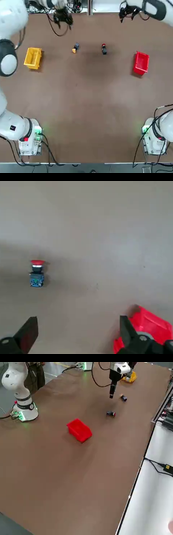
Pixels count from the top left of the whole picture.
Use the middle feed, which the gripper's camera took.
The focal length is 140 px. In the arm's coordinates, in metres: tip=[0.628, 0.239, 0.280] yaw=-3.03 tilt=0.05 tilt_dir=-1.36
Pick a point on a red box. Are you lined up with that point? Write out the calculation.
Red box: pixel (144, 328)
Where the gripper would land: (85, 280)
Gap right in the image ≈ 0.173 m
Gap up in the image ≈ -0.140 m
Image right, in the arm's axes = (cos(yaw), sin(yaw)) = (cos(-3.03), sin(-3.03)) = (-0.994, -0.111)
Image up, in the arm's axes = (-sin(yaw), cos(yaw)) = (0.111, -0.994)
Move = gap right · image right + gap up · image up = 0.173 · (-0.994, -0.111) + (-0.140) · (0.111, -0.994) = (-0.188, 0.120) m
Target = tip + move = (0.628, 0.239) + (-0.188, 0.120) = (0.440, 0.359) m
Length of the move = √((-0.188)² + 0.120²) = 0.223 m
Lined up (within 0.02 m)? 0.223 ≥ 0.02, so no
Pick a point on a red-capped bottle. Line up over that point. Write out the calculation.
Red-capped bottle: pixel (36, 274)
Where the gripper would land: (85, 280)
Gap right in the image ≈ -0.142 m
Gap up in the image ≈ 0.022 m
Image right, in the arm's axes = (cos(yaw), sin(yaw)) = (cos(-3.03), sin(-3.03)) = (-0.994, -0.111)
Image up, in the arm's axes = (-sin(yaw), cos(yaw)) = (0.111, -0.994)
Move = gap right · image right + gap up · image up = -0.142 · (-0.994, -0.111) + 0.022 · (0.111, -0.994) = (0.144, -0.006) m
Target = tip + move = (0.628, 0.239) + (0.144, -0.006) = (0.772, 0.233) m
Length of the move = √(0.144² + (-0.006)²) = 0.144 m
Lined up before moving (within 0.02 m)? 0.144 ≥ 0.02, so no
